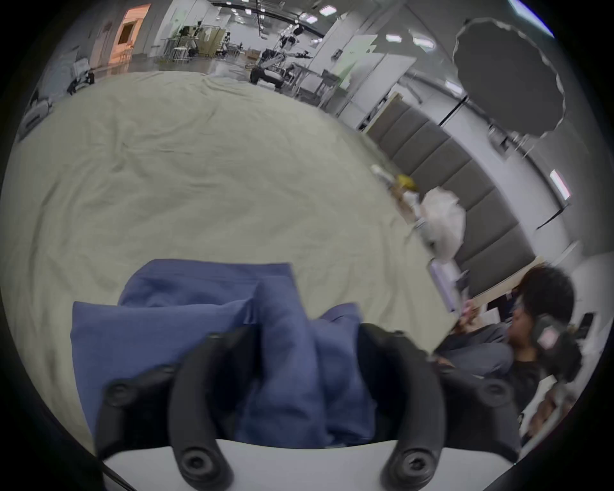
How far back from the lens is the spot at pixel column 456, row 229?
Roughly 18.3 inches from the viewpoint.
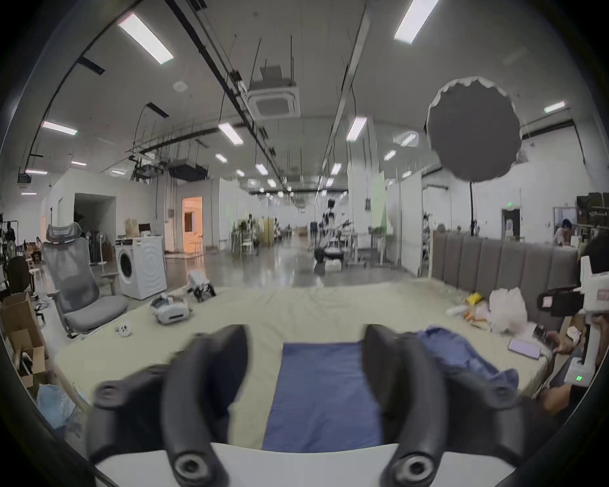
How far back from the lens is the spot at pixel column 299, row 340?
Roughly 25.1 inches from the viewpoint.
